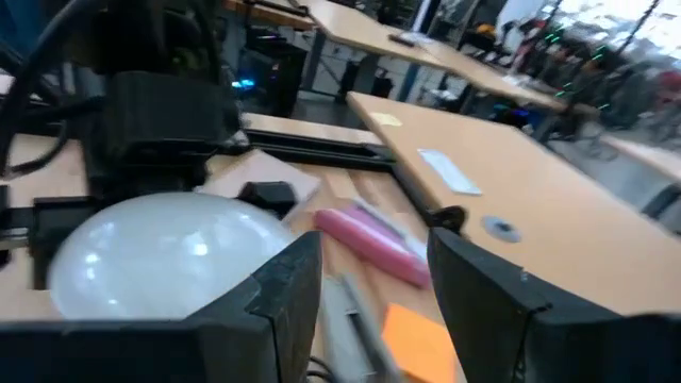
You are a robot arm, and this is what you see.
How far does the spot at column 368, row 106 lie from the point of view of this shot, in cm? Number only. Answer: 100.3
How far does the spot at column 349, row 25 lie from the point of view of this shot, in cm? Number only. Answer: 216.8
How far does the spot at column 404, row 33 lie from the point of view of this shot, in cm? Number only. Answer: 274.9
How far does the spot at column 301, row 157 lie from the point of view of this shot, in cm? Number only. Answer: 59.7
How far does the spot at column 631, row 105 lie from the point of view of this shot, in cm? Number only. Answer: 333.4
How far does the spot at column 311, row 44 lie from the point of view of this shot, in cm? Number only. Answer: 276.8
